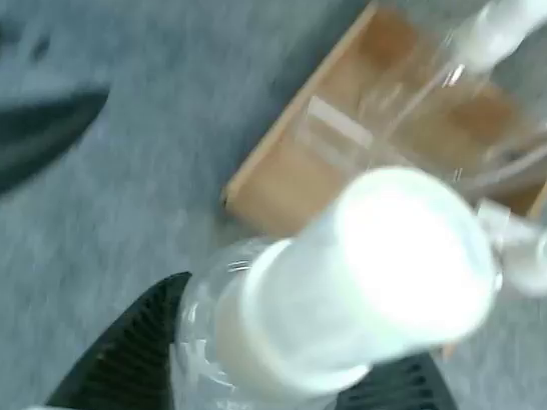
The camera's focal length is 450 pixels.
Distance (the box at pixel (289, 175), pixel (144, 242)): 95 millimeters.
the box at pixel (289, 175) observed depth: 280 millimeters.
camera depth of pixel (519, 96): 312 millimeters.
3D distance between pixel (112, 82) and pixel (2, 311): 143 millimeters.
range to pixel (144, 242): 265 millimeters.
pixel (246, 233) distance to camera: 275 millimeters.
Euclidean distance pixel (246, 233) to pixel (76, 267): 98 millimeters.
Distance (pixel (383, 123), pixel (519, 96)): 104 millimeters.
